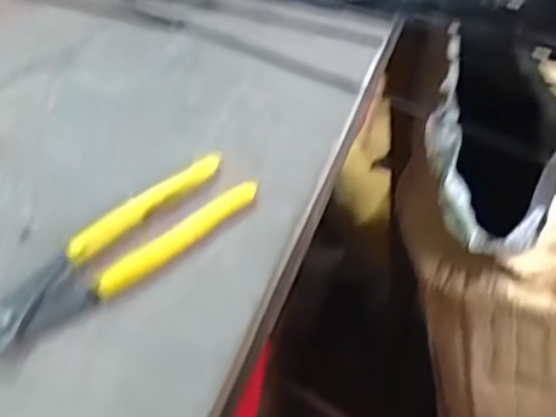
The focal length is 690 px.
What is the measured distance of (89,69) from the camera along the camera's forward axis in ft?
1.81

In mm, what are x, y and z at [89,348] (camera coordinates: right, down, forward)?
(-96, 71, 354)

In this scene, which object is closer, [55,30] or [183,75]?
[183,75]

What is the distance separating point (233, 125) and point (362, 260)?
60.9 centimetres

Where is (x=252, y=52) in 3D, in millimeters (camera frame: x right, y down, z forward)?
(-19, -118, 524)

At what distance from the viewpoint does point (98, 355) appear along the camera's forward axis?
350 millimetres

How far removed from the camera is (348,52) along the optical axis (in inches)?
20.89

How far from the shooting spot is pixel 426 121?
61.1 centimetres

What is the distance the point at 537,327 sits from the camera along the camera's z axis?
62.8cm

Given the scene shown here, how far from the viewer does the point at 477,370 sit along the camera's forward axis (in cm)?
69.0

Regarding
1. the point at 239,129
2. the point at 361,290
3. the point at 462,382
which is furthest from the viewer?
the point at 361,290

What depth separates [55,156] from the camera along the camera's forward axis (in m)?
0.48

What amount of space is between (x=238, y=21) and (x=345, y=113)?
158 millimetres

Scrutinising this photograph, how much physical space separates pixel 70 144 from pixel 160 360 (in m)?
0.21

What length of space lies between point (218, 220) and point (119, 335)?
0.290ft

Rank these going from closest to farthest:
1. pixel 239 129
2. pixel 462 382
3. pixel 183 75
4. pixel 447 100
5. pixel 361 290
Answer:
pixel 239 129
pixel 183 75
pixel 447 100
pixel 462 382
pixel 361 290

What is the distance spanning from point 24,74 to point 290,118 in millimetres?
240

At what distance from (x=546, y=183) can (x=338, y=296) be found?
1.942ft

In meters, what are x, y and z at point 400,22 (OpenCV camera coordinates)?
(0.091, -0.139, 0.514)

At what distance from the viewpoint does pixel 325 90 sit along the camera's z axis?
0.48 metres

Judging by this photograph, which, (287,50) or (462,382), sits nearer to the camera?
(287,50)

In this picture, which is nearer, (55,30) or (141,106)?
(141,106)

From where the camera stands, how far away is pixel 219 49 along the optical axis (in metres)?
0.54
